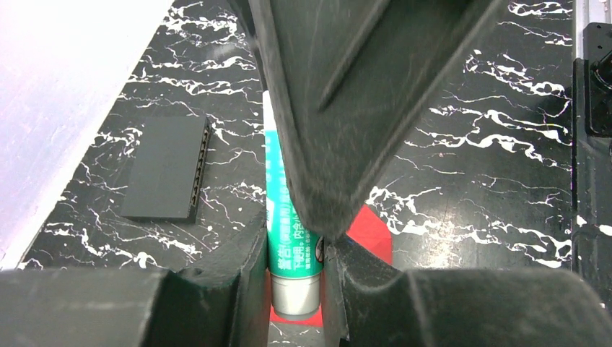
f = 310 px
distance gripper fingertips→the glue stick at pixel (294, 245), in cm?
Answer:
The gap from the gripper tips to the glue stick at pixel (294, 245) is around 4.8 centimetres.
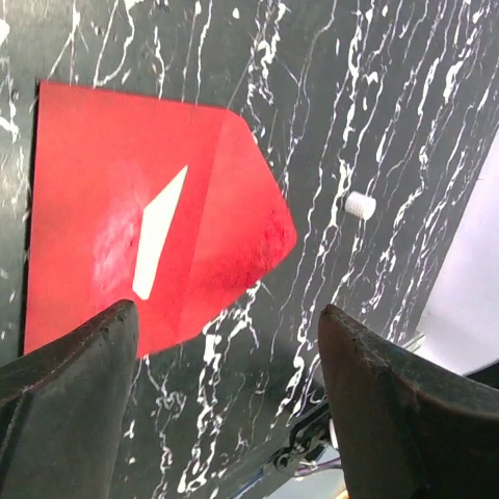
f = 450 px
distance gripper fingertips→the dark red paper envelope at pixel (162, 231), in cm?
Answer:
The gap from the gripper tips to the dark red paper envelope at pixel (162, 231) is around 12.3 centimetres.
